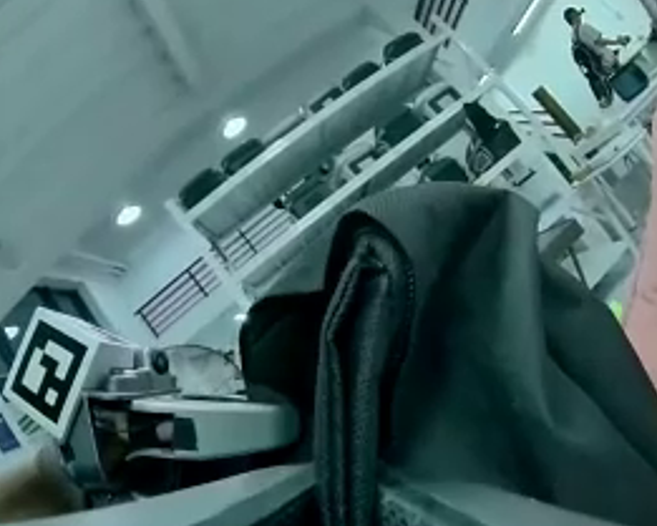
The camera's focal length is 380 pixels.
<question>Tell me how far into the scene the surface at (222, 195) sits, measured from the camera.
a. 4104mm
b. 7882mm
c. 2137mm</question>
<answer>c</answer>
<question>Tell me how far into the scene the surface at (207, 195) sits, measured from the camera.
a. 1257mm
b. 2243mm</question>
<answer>b</answer>
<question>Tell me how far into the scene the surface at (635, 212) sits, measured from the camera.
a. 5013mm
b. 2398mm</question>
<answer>b</answer>
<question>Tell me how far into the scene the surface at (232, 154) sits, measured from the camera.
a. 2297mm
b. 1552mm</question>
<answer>a</answer>
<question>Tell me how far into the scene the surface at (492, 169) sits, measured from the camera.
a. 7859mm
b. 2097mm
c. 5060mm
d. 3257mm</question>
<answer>b</answer>
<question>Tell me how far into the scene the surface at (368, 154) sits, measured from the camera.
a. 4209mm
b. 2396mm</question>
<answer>b</answer>
